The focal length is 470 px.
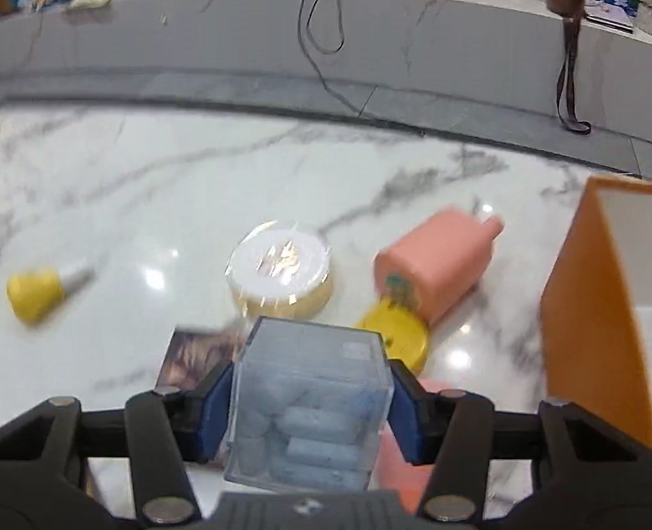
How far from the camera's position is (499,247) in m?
0.38

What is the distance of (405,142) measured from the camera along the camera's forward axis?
0.48 metres

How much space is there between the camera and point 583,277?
0.25 m

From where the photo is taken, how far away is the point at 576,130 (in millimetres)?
1209

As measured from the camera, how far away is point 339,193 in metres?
0.43

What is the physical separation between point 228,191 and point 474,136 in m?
0.93

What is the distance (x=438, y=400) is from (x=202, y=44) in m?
1.64

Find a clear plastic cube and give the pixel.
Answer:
[309,409]

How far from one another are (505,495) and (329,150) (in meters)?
0.36

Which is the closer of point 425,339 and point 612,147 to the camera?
point 425,339

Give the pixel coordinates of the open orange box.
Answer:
[601,339]

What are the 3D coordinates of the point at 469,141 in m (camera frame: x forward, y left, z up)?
(1.188, -0.375, 0.319)

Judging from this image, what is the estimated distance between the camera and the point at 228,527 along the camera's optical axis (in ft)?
0.16

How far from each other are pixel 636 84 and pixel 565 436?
4.575 ft

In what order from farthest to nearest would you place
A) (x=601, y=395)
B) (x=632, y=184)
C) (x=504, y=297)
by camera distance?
(x=504, y=297), (x=632, y=184), (x=601, y=395)

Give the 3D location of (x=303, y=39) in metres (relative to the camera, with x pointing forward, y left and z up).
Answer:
(1.353, 0.065, 0.684)

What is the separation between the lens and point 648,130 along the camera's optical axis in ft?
3.74

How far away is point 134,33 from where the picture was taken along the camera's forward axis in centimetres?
151.8

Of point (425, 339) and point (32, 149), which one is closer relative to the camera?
point (425, 339)
